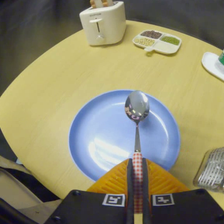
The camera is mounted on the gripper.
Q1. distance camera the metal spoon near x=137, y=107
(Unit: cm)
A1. 19.1 cm

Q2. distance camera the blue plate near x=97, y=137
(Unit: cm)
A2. 25.5 cm

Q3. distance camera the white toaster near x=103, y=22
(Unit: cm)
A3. 29.8 cm

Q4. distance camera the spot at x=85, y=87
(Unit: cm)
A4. 32.8 cm

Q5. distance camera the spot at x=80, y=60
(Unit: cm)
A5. 38.4 cm

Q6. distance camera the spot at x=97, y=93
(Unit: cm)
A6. 31.1 cm

